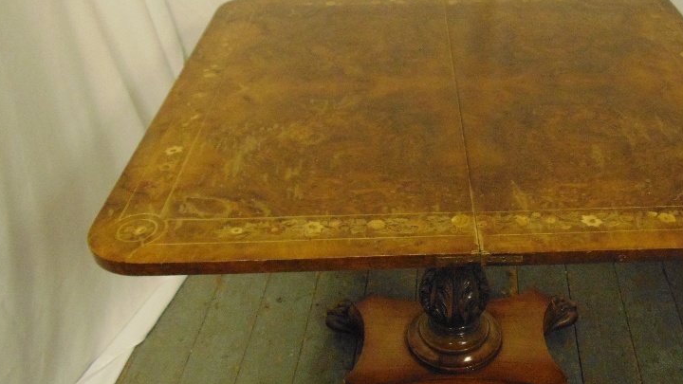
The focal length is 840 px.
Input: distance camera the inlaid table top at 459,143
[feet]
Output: 4.1 ft.
